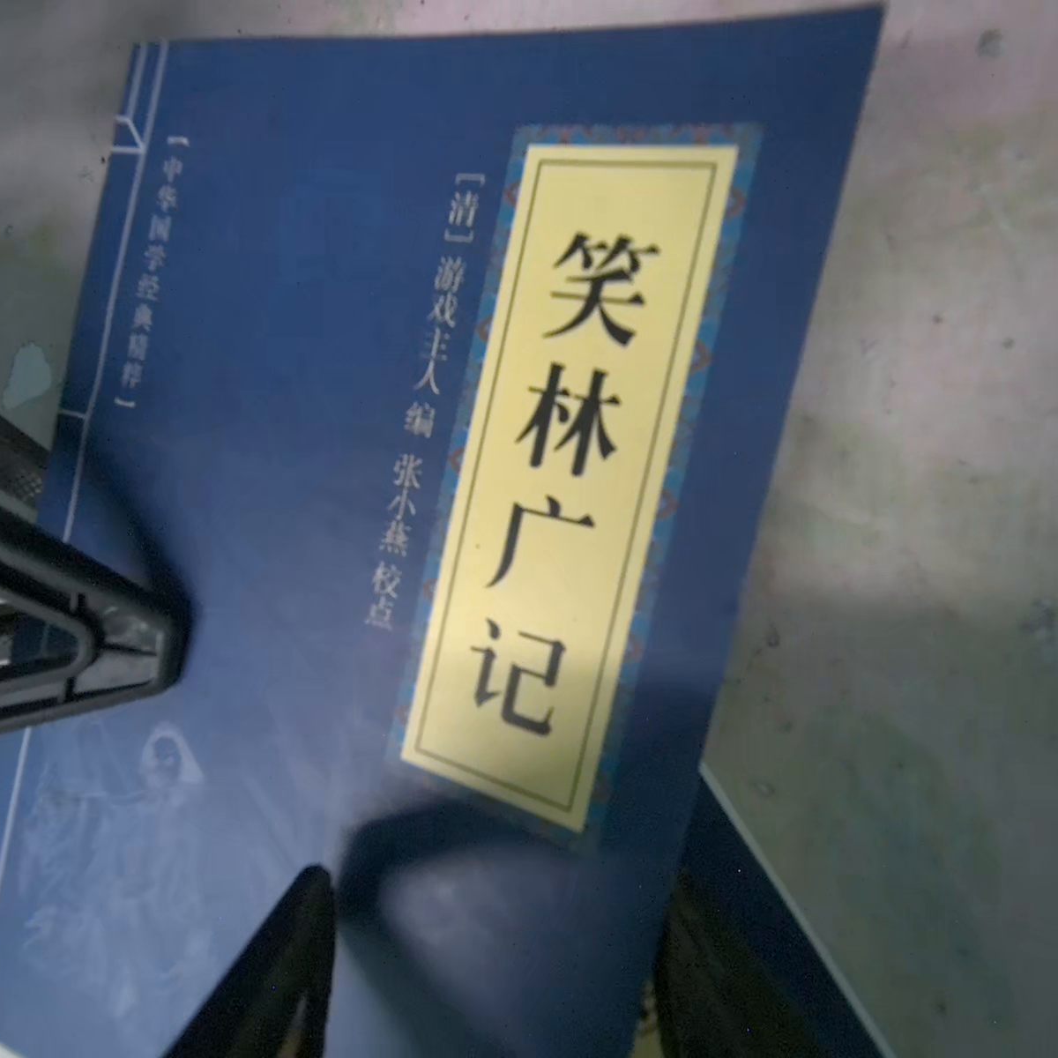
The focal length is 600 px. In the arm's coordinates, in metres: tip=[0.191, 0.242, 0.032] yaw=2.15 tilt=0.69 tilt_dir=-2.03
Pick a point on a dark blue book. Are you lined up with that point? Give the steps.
Dark blue book: at (316, 512)
Spot straight below the gripper: (472, 894)
Error right in the picture ≈ -0.026 m
Error up in the picture ≈ 0.057 m
Picture right, in the arm's axes = (cos(yaw), sin(yaw)) = (cos(2.15), sin(2.15)) = (-0.547, 0.837)
Picture up, in the arm's axes = (-sin(yaw), cos(yaw)) = (-0.837, -0.547)
Move = error right × picture right + error up × picture up = -0.026 × (-0.547, 0.837) + 0.057 × (-0.837, -0.547) = (-0.033, -0.053) m
New position = tip + move = (0.191, 0.242) + (-0.033, -0.053) = (0.158, 0.189) m
Distance to move = √((-0.033)² + (-0.053)²) = 0.062 m
Lined up (within 0.02 m)? 0.062 ≥ 0.02, so no
